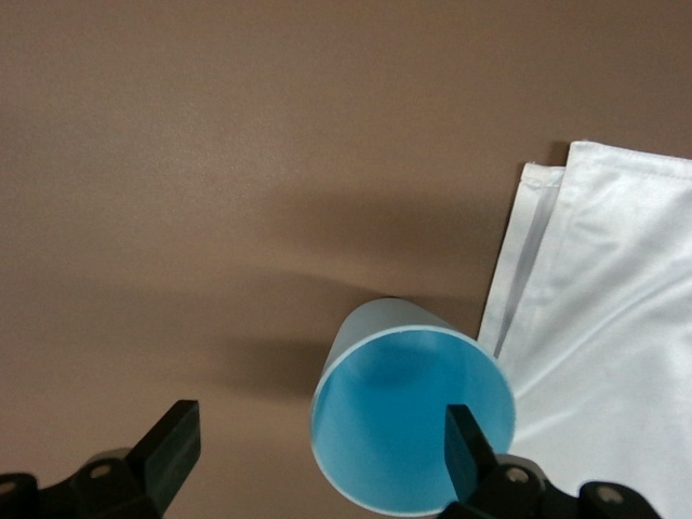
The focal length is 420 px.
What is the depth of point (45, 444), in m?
0.237
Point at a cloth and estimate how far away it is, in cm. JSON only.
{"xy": [587, 324], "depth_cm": 23.2}
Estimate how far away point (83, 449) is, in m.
0.239
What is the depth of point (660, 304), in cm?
23.2
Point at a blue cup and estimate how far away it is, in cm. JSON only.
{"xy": [400, 364], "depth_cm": 23.6}
